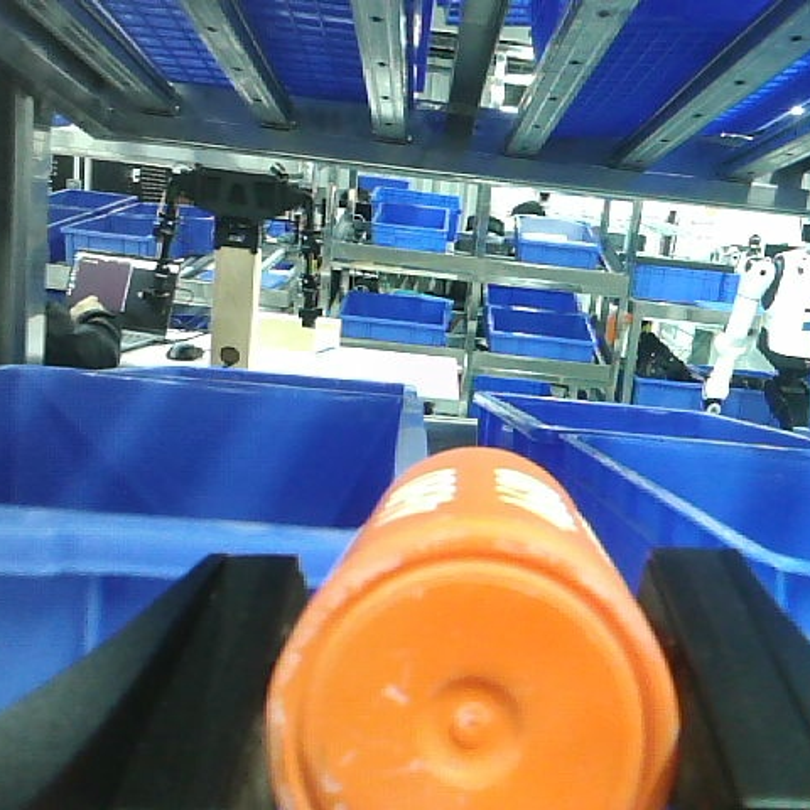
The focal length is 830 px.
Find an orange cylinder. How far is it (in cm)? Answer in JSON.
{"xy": [471, 665], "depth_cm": 8.5}
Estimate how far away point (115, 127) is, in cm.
99.8
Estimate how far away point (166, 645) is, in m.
0.093
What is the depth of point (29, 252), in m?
0.925
